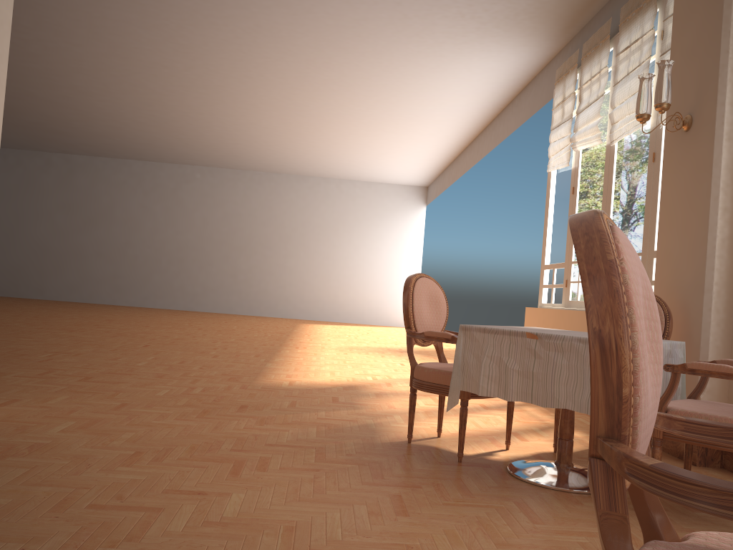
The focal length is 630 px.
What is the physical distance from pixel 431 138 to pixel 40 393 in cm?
987

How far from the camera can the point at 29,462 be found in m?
2.56

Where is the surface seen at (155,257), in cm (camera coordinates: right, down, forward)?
(-578, -69, 1740)

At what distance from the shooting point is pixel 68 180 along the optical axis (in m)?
17.3

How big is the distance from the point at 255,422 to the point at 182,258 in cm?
1454

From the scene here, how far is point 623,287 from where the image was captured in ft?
2.60

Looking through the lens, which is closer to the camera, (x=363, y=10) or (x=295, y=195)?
(x=363, y=10)

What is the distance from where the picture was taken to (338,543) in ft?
6.47

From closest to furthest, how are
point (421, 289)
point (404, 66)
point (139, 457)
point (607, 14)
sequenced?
point (139, 457) → point (421, 289) → point (607, 14) → point (404, 66)

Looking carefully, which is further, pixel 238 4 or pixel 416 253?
pixel 416 253

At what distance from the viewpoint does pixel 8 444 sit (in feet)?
9.16

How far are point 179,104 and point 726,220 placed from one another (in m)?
10.2

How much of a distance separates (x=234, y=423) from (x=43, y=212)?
1604cm

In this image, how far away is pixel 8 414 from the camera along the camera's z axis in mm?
3366

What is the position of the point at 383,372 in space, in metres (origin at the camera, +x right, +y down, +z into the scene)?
(0.17, 0.93, 6.59)

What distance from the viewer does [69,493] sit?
87.7 inches

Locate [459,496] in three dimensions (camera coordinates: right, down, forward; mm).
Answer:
(373, 860, 2554)

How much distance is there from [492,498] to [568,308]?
14.6 feet

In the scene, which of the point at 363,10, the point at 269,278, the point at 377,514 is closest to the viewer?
the point at 377,514

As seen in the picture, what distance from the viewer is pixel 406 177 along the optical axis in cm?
1685

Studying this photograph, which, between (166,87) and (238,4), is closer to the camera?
(238,4)

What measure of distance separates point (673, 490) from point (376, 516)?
1.69m

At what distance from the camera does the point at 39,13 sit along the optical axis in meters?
7.99
